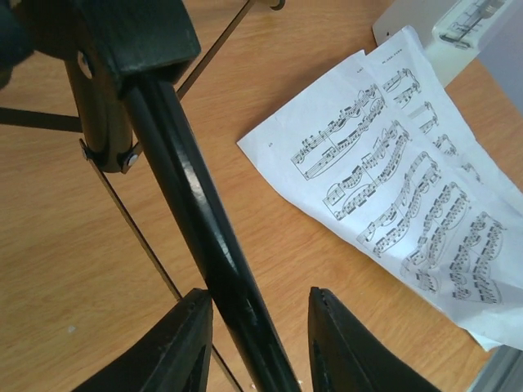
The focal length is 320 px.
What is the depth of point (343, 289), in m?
0.261
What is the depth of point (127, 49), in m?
0.070
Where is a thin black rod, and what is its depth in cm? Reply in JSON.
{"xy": [162, 130], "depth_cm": 7.5}
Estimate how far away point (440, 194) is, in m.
0.339
